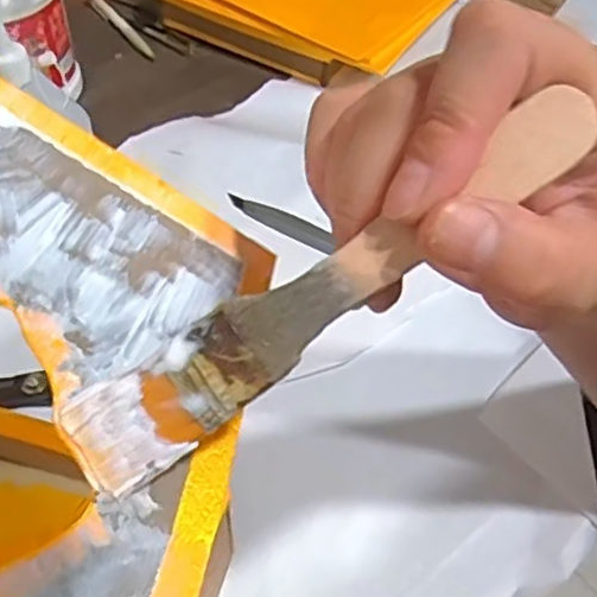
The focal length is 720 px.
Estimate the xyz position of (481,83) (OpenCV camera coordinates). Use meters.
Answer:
(0.038, -0.044, 0.149)

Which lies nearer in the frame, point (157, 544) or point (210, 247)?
point (157, 544)

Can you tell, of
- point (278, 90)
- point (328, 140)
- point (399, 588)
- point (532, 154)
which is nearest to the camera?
point (532, 154)

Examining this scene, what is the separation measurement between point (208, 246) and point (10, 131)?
0.209ft

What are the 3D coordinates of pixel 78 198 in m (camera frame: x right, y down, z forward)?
(-0.060, -0.027, 0.197)

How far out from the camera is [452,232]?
0.153 meters

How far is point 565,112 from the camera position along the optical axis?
0.162 meters

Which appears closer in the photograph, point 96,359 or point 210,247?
point 96,359

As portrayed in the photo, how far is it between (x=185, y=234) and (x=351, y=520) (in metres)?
0.252

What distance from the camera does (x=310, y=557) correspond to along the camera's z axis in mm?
396

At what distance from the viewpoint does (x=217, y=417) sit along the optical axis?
0.168m

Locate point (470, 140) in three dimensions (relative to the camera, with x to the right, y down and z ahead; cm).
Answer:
(3.6, -3.3, 15.0)

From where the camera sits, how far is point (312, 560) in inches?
15.55

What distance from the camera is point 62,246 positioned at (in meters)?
0.187

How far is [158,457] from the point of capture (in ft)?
0.553

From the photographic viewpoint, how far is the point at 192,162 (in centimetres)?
60.8

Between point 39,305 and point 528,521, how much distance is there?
332 millimetres

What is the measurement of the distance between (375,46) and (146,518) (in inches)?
22.09

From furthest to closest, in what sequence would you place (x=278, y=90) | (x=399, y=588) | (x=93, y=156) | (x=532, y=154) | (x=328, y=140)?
(x=278, y=90)
(x=399, y=588)
(x=93, y=156)
(x=328, y=140)
(x=532, y=154)

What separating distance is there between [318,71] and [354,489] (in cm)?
42.0

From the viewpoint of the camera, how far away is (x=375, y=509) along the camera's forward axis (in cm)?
41.8

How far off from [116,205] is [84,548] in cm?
9.4

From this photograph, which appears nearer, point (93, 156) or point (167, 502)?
point (167, 502)
